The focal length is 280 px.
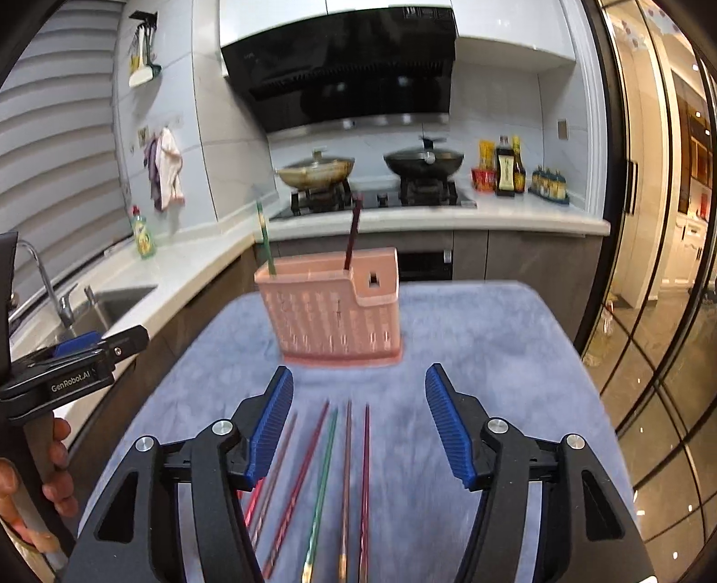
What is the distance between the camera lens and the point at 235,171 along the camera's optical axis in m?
1.029

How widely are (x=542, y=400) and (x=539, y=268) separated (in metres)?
0.753

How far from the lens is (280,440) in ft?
0.976

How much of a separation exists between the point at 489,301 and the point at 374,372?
0.271 m

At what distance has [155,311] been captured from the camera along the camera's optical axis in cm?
49.3

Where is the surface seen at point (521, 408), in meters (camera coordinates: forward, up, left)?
(0.282, -0.141, -0.200)

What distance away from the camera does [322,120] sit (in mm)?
1155

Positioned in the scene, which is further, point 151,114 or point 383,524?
point 151,114

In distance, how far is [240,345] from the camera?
0.477m

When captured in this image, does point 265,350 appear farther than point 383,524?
Yes

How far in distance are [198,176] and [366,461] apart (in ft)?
3.374

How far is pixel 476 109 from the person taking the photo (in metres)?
1.097

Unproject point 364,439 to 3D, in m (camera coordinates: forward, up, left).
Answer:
(0.287, -0.166, -0.007)

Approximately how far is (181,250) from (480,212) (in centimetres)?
104.8

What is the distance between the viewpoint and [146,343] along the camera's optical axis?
0.162 metres

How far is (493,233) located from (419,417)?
729 mm

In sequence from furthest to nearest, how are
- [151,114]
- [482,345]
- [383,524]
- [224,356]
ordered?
[151,114] → [224,356] → [482,345] → [383,524]

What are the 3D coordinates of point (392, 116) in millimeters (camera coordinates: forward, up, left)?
(1122, 814, -155)

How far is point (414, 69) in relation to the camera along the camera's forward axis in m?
0.875

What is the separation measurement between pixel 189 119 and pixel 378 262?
93.0cm

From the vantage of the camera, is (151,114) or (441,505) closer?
(441,505)

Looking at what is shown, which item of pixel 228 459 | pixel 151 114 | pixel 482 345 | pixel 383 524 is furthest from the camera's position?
pixel 151 114

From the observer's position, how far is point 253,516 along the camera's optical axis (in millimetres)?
208
